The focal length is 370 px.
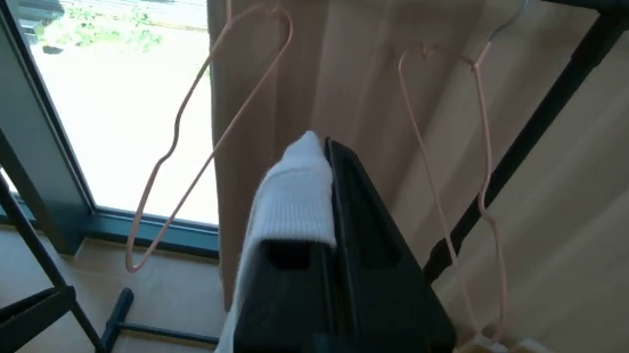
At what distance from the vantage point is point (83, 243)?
1.35 meters

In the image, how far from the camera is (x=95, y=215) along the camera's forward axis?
137.9 centimetres

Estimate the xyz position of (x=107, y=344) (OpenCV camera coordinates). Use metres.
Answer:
(-0.667, 0.543, 1.146)

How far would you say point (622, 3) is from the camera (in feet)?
1.01

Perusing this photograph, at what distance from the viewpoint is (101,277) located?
1.29 m

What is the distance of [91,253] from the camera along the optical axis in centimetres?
133.5

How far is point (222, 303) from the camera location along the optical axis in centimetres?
130.4

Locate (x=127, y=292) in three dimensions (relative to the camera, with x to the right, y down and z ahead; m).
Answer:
(-0.659, 0.407, 1.253)

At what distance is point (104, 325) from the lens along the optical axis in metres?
1.19

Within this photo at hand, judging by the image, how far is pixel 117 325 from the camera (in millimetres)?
1187

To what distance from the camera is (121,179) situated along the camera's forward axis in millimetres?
1289

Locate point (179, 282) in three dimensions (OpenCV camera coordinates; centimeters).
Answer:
(-49.6, 39.0, 132.3)
